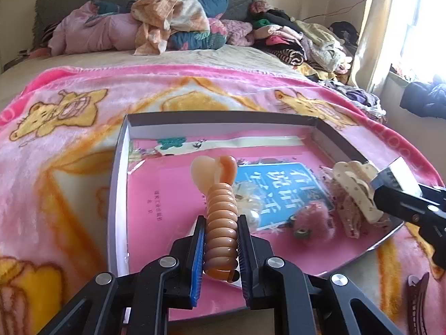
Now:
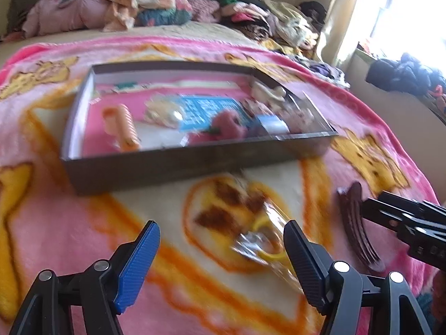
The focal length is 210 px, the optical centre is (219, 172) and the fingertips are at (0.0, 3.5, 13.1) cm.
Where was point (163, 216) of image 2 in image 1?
out of view
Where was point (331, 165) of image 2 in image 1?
[401, 246]
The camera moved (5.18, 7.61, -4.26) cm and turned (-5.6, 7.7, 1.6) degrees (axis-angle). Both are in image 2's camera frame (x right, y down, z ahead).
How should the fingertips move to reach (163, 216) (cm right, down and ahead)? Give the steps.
In image 1: out of view, so can't triangulate
Depth ≈ 15.1 cm
Right of the camera ≈ -4.3 cm
Down from the camera ≈ 3.3 cm
Offset = (right, down, depth) - fingertips = (-4.3, 3.3, 15.1) - (0.0, 3.5, 13.1) = (-4.3, -0.2, 2.0) cm
Between the fingers? no
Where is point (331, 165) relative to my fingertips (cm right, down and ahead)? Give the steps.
In image 1: (401, 246)
Lens distortion: too large to triangulate
Depth ≈ 25.1 cm
Right of the camera ≈ 14.8 cm
Down from the camera ≈ -0.9 cm
Offset = (right, down, depth) - fingertips = (14.8, -0.9, 25.1) - (0.0, 3.5, 13.1) = (14.8, -4.4, 12.0) cm
Between the fingers? no
